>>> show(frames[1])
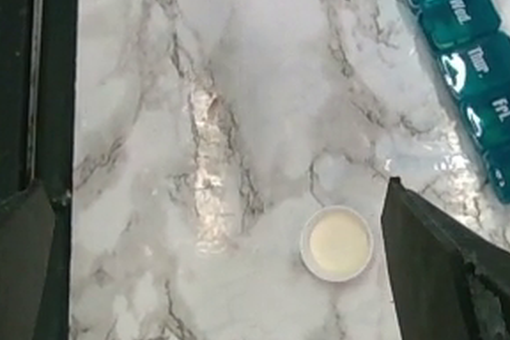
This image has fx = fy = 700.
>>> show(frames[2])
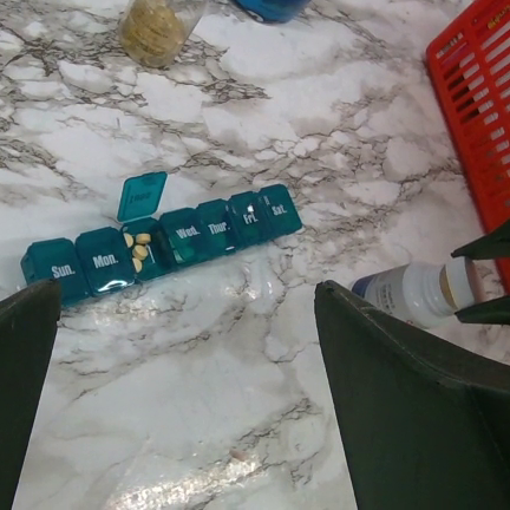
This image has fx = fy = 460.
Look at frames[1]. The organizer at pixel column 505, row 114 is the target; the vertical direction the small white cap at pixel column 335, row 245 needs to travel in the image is up.
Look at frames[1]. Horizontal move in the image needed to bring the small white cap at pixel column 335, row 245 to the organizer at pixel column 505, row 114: right.
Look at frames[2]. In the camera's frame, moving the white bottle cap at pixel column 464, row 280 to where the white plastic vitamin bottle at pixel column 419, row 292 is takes 2.1 centimetres to the left, 1.0 centimetres down and 2.0 centimetres forward.
